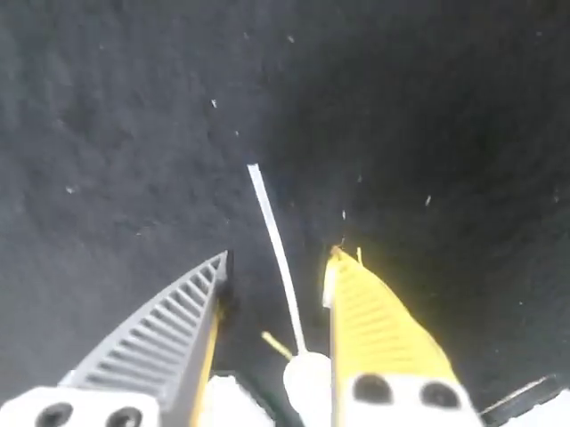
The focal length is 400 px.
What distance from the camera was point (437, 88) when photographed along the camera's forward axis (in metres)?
0.127

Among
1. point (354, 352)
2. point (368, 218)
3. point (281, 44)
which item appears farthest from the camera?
point (368, 218)

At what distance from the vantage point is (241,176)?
0.145 meters

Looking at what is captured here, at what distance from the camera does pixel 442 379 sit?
7.9 cm

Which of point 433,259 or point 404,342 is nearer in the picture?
point 404,342

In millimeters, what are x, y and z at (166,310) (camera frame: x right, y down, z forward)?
(-28, 26, 104)

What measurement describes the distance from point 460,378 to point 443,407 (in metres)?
0.140

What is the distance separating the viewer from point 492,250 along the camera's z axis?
156mm

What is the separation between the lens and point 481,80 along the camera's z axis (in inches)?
4.91

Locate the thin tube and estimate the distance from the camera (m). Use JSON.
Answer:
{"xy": [265, 215], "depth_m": 0.153}

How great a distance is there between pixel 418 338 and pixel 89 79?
0.403 feet

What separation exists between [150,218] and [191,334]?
70 millimetres

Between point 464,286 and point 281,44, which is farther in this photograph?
point 464,286

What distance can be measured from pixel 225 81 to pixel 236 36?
0.014 metres

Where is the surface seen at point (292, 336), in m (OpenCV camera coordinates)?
(0.008, 0.058, 0.185)

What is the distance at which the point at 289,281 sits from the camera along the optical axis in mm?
169

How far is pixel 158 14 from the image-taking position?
0.398 feet

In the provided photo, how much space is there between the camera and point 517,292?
16.5 cm
